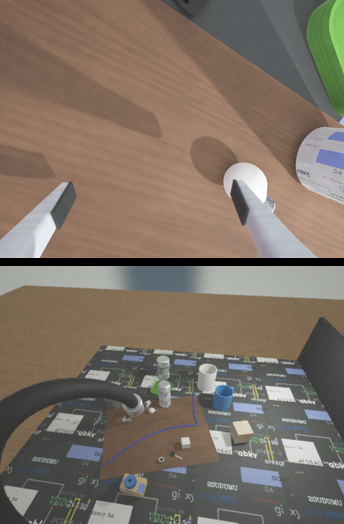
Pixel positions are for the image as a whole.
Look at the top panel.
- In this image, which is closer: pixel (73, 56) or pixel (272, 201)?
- That's pixel (73, 56).
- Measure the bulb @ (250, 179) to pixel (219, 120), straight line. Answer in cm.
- Around 4.3 centimetres, point to point.
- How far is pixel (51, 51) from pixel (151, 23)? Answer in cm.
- roughly 5.7 centimetres
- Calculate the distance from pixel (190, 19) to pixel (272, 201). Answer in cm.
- I get 13.1 centimetres.
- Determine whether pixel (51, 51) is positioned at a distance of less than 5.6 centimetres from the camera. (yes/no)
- no
